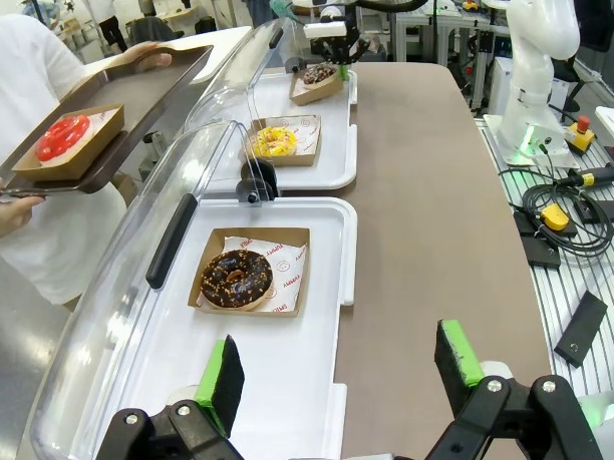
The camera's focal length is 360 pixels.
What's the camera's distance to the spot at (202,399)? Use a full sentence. From where the picture was taken, the spot at (202,399) is about 4 inches away.
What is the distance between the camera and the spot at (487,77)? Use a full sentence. In camera coordinates, the spot at (487,77) has a depth of 87 inches.
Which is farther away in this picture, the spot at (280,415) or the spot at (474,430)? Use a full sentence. Seen from the camera, of the spot at (280,415) and the spot at (474,430) the further one is the spot at (280,415).
